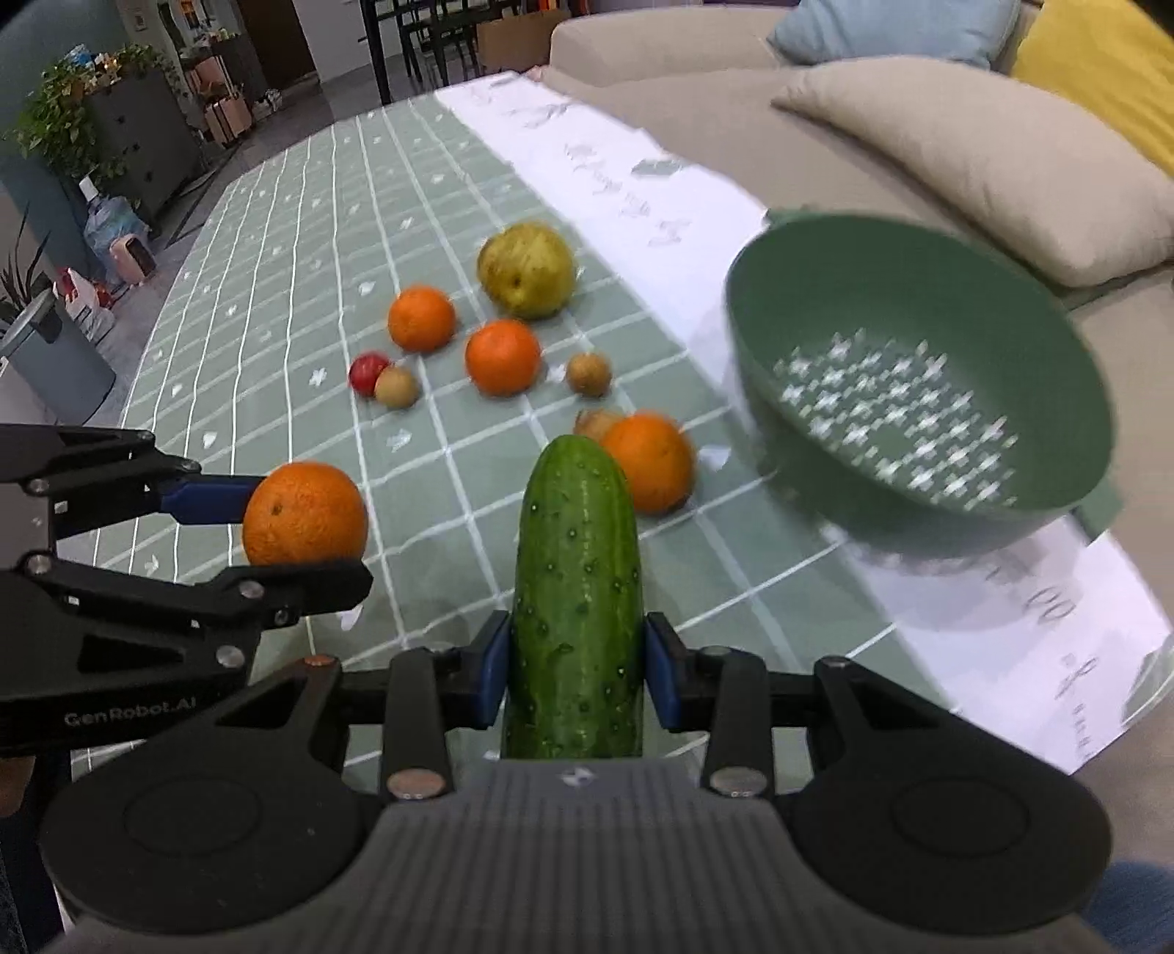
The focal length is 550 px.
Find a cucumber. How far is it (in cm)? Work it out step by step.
Location: (577, 588)
Edges: (513, 596), (643, 599)
Size in pixels = √((643 - 513)² + (599 - 596)²) = 130 px
Actual size ≈ 3.1 cm
Depth = focal length × actual size / size in pixels = 550 × 3.1 / 130 = 13.1 cm
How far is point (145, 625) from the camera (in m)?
0.091
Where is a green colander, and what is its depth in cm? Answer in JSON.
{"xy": [918, 382], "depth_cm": 27.4}
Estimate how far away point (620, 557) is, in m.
0.135
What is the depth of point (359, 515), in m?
0.164
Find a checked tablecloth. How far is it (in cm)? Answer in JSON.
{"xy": [294, 243], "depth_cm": 49.3}
